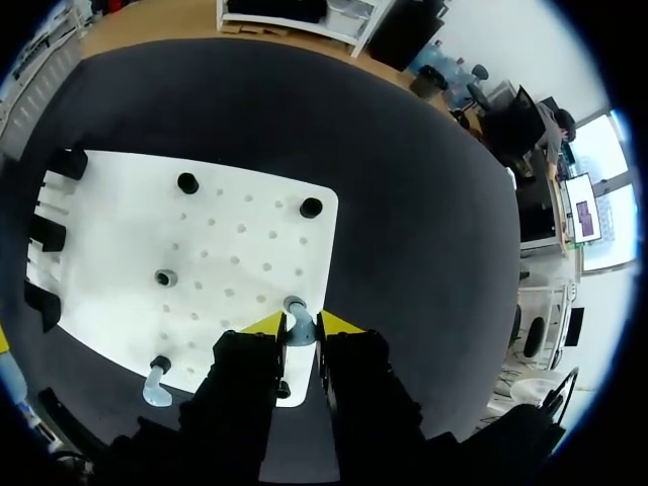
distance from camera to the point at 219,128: 13.8 cm.
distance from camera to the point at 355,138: 16.7 cm.
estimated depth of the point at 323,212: 14.4 cm.
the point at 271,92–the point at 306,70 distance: 5.4 cm.
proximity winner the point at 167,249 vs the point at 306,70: The point at 167,249.
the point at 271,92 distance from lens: 15.5 cm.
